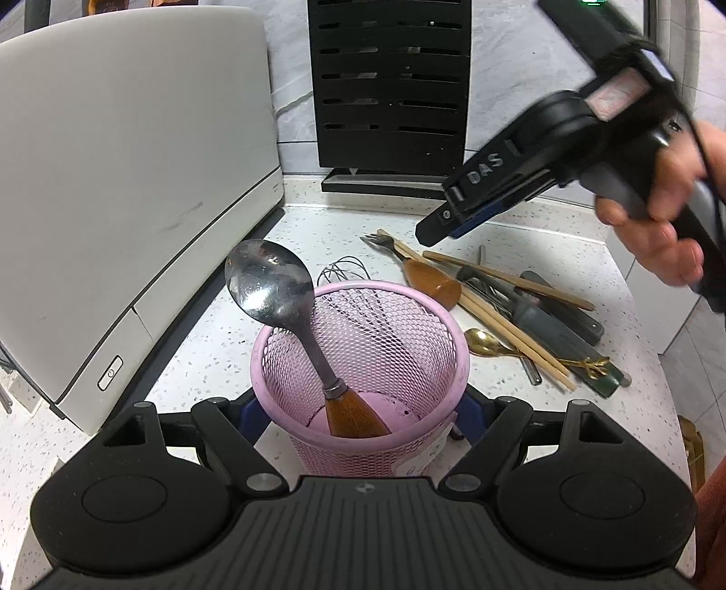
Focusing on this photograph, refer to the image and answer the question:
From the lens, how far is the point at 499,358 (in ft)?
0.80

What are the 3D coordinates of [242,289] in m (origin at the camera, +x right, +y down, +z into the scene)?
(-0.049, -0.005, 0.130)

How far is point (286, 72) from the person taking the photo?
0.33 m

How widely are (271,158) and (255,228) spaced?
0.09 metres

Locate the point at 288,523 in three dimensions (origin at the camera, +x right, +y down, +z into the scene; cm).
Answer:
(-1.3, 3.9, 4.9)

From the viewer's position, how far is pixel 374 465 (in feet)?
0.35

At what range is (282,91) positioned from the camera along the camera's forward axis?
13.78 inches

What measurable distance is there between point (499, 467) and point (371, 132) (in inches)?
13.25

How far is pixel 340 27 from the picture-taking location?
249 millimetres

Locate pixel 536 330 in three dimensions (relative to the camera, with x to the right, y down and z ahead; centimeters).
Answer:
(13.8, 2.2, 24.4)

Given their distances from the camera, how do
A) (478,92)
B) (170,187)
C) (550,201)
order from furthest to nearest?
(550,201) > (478,92) > (170,187)

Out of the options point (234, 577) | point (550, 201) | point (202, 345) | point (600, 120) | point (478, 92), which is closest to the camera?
point (234, 577)

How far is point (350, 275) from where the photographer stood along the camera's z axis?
1.072 feet

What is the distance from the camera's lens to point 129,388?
0.695 feet

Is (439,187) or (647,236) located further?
(439,187)

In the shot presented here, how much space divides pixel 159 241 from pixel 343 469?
0.720ft

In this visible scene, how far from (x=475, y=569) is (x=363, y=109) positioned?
0.36 meters

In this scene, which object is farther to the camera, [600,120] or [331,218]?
[331,218]

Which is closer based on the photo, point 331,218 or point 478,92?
point 478,92

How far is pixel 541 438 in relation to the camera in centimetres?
8.5

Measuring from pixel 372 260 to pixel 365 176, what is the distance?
11.3cm

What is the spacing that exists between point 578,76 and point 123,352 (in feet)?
1.68

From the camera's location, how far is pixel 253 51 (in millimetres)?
275
